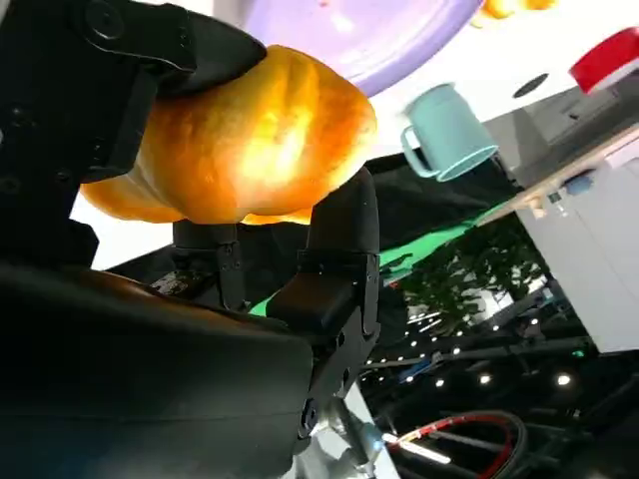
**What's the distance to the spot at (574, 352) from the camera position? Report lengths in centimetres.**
~417.6 centimetres

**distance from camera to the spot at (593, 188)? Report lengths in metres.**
~2.029 metres

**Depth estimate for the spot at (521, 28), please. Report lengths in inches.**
~16.3 inches

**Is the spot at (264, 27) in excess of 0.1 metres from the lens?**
Yes

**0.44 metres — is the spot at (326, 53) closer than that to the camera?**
Yes

